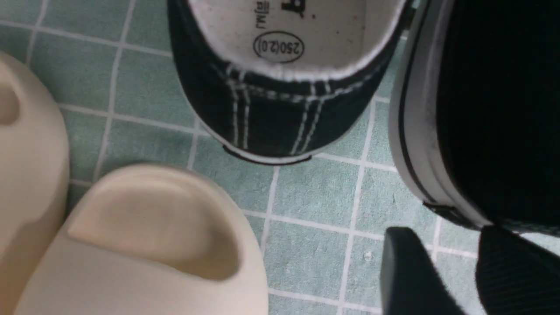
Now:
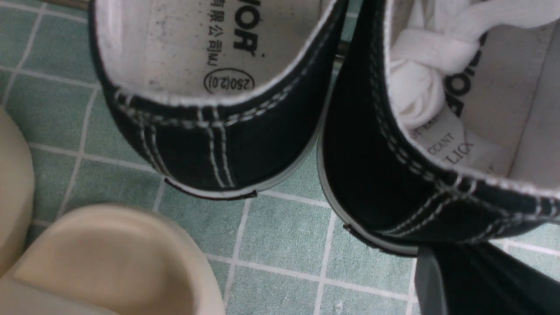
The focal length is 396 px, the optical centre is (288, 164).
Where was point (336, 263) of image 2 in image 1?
[364, 216]
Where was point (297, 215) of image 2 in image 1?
[326, 172]
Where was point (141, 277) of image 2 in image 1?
[183, 233]
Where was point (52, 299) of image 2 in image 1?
[111, 257]
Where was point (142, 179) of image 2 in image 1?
[175, 139]
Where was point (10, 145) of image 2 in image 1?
[42, 108]
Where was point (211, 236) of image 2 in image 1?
[245, 192]
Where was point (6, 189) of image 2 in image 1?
[45, 152]
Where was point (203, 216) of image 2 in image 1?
[236, 174]
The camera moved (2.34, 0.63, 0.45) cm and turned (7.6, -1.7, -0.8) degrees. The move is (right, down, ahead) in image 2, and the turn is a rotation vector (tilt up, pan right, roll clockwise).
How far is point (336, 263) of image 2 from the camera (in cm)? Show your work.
Match in image 1: (364, 216)
Lens distortion: small
Corrected for the turn = (364, 216) rotated by (-7.6, 1.7, 0.8) degrees = (377, 272)
Shift in x = 377 - 336 = 41 px
Pixels from centre = 377 - 288 = 89 px
Depth = (focal length * move right - pixels from centre * move ahead) / shift = (396 * 2.34 - 89 * 0.45) / 41 = (926.64 - 40.05) / 41 = 886.59 / 41 = 21.6 cm
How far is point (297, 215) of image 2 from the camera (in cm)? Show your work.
Match in image 1: (326, 172)
Lens distortion: small
Corrected for the turn = (326, 172) rotated by (-7.6, 1.7, 0.8) degrees = (338, 226)
Shift in x = 338 - 297 = 41 px
Pixels from centre = 338 - 288 = 50 px
Depth = (focal length * move right - pixels from centre * move ahead) / shift = (396 * 2.34 - 50 * 0.45) / 41 = (926.64 - 22.5) / 41 = 904.14 / 41 = 22.1 cm
